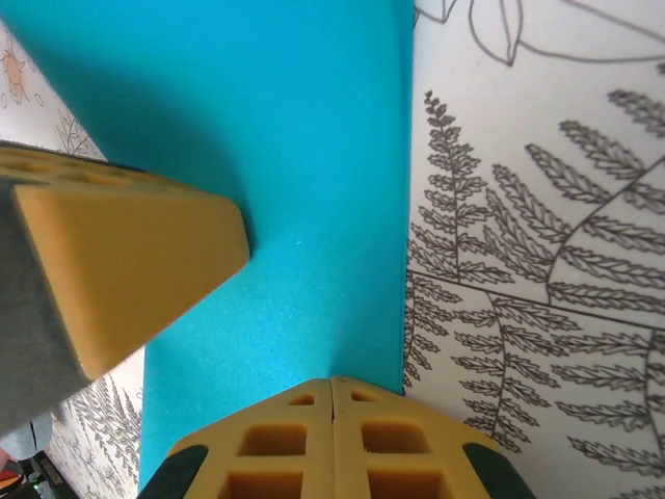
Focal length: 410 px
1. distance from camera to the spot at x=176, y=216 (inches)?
It's 3.1 inches away.
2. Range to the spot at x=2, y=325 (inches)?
About 2.4 inches from the camera.
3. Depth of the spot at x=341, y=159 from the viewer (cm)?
Close to 7.1 centimetres.
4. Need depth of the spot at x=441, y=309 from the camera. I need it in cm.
Estimated at 6.9 centimetres.
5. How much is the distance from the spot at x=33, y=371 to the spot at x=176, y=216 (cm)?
Straight line: 3.4 centimetres.
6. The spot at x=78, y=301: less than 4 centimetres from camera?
no
